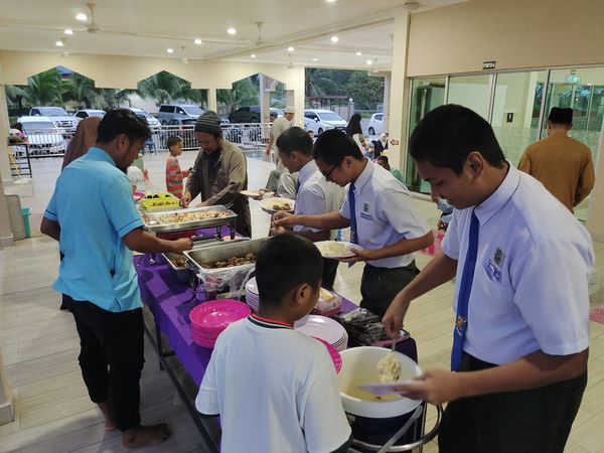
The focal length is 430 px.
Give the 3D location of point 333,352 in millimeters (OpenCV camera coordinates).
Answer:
(93, 372, 1265)

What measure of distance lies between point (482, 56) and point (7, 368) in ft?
21.1

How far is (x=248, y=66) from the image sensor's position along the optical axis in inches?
585

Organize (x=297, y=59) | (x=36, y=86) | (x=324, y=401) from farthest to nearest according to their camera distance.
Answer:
(x=36, y=86) > (x=297, y=59) > (x=324, y=401)

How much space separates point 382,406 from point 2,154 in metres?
9.91

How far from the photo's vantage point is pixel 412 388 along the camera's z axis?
91cm

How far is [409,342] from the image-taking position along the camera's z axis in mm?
1544

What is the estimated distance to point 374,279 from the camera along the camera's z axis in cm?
194

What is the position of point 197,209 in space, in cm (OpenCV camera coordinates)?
(-71, -11, 295)

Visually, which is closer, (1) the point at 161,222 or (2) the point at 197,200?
(1) the point at 161,222

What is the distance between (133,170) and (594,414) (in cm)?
488

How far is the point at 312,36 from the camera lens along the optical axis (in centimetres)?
885

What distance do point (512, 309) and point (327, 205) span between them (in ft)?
4.98

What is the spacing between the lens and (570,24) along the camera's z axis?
16.6 feet

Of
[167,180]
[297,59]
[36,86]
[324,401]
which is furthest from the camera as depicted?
[36,86]

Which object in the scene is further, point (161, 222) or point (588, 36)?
point (588, 36)

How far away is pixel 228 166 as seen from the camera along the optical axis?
3201mm

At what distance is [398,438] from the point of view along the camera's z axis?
108 cm

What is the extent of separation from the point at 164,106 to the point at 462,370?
794 inches

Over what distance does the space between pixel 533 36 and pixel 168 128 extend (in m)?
11.7

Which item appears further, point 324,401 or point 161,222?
point 161,222

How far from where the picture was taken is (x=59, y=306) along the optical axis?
358 centimetres

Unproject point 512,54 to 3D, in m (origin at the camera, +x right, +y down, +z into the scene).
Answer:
(2.79, -2.27, 5.68)
